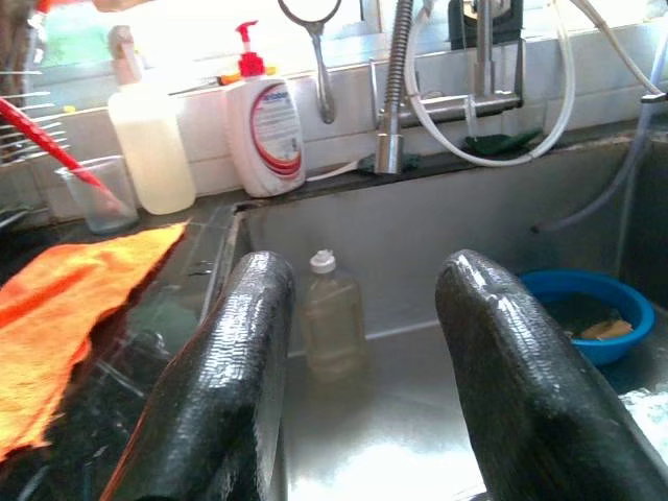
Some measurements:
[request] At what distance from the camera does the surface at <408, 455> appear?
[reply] 0.41 m
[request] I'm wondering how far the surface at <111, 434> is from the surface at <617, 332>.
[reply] 0.53 m
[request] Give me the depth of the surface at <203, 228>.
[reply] 0.42 m
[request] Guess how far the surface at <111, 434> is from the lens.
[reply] 0.18 m
